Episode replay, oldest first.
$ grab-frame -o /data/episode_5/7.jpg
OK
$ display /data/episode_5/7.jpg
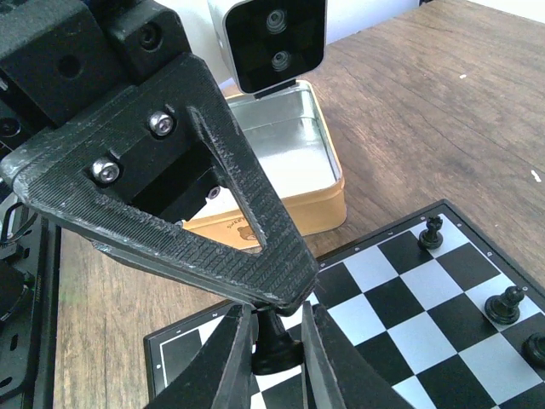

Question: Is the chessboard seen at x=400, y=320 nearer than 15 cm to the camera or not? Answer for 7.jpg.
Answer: no

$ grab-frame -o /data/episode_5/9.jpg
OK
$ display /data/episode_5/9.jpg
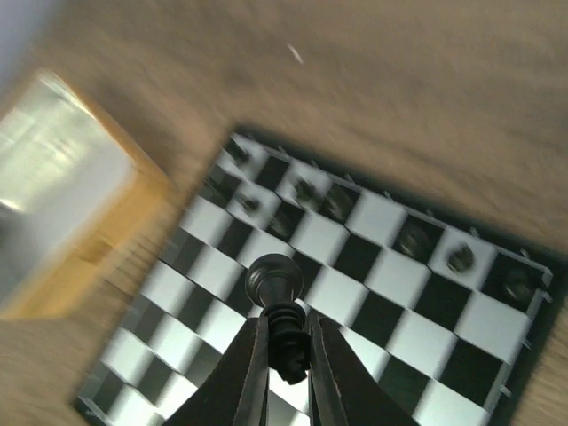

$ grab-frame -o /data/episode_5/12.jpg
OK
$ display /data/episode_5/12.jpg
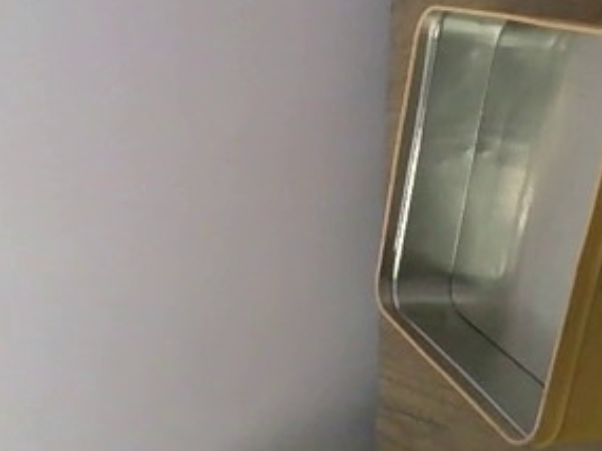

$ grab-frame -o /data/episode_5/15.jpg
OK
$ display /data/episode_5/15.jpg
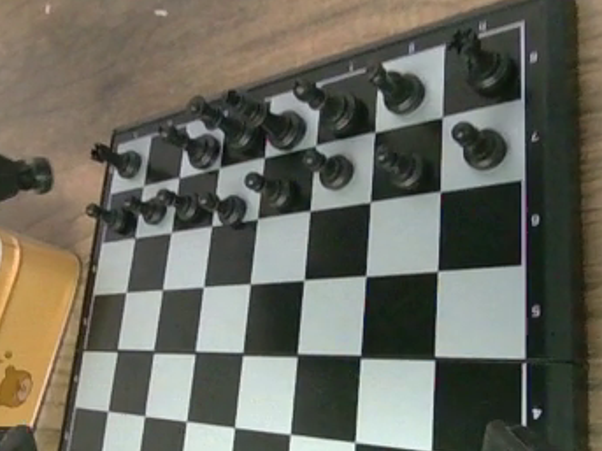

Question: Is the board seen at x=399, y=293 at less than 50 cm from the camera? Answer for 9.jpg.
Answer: yes

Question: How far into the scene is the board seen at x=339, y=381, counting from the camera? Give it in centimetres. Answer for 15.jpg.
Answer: ~27.4 cm

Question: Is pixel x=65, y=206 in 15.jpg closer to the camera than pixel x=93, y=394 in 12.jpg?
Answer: yes

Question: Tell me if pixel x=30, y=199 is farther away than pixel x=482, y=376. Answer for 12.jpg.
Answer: yes

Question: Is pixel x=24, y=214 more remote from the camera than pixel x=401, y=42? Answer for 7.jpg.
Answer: no

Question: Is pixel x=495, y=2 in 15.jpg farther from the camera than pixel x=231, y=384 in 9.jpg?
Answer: yes

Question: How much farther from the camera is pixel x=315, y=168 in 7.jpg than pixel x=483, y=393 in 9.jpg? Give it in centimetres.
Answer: 16.4 cm

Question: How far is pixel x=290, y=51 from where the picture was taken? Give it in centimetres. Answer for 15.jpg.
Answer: ~37.2 cm

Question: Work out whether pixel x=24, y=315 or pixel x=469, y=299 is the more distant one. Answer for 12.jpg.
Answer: pixel x=24, y=315

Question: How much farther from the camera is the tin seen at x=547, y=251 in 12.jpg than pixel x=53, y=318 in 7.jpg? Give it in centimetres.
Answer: 13.2 cm

